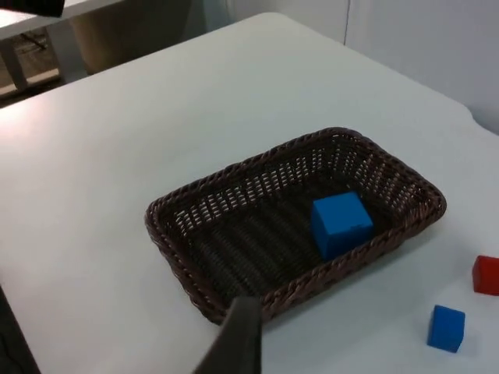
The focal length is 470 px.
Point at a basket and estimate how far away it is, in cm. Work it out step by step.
Position in the image: (242, 171)
Endpoints: (263, 154), (333, 284)
Size in the image = sqrt((333 - 263)**2 + (284 - 154)**2) = 148 px
Physical size ~ 17.8 cm
Distance from the camera = focal length * physical size / size in the image = 470 * 17.8 / 148 = 56.5 cm
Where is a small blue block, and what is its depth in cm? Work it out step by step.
Position in the image: (446, 328)
Endpoints: (441, 349), (451, 308)
Size in the image = sqrt((451 - 441)**2 + (349 - 308)**2) = 42 px
Physical size ~ 4.1 cm
Distance from the camera = focal length * physical size / size in the image = 470 * 4.1 / 42 = 45.9 cm
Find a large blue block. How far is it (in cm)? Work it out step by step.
Position in the image: (341, 223)
Endpoints: (312, 235), (366, 210)
Size in the image = sqrt((366 - 312)**2 + (235 - 210)**2) = 60 px
Physical size ~ 6.8 cm
Distance from the camera = focal length * physical size / size in the image = 470 * 6.8 / 60 = 53.3 cm
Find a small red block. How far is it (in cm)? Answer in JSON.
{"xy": [485, 274], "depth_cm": 49.6}
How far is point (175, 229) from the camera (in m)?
0.54
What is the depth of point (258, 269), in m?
0.53
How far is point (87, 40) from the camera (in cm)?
127.6
